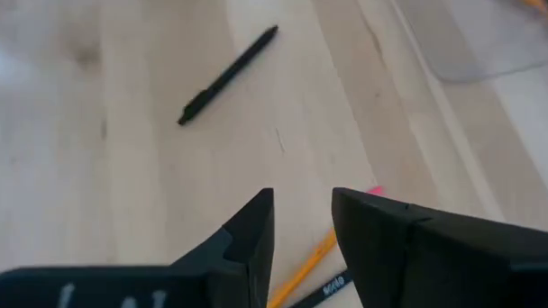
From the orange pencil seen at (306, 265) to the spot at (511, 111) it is 239 millimetres.
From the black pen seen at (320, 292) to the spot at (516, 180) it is 196 millimetres.
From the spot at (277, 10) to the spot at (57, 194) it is 288 millimetres.
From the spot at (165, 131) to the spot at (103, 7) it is 181 millimetres.
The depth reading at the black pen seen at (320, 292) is 230 millimetres.
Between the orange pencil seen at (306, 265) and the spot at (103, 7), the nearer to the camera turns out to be the orange pencil seen at (306, 265).
